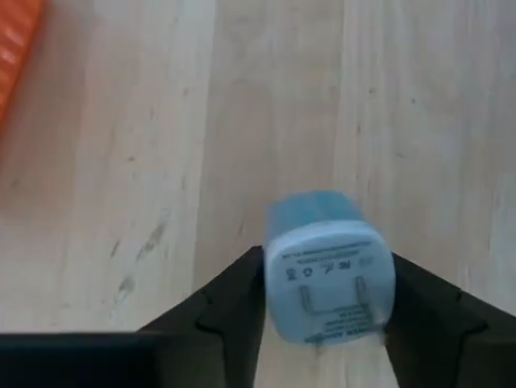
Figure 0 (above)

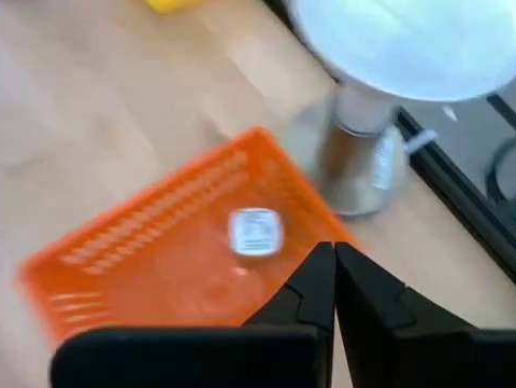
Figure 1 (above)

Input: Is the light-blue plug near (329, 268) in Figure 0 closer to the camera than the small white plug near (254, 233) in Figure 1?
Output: Yes.
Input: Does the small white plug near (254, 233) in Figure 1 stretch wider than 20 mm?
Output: Yes.
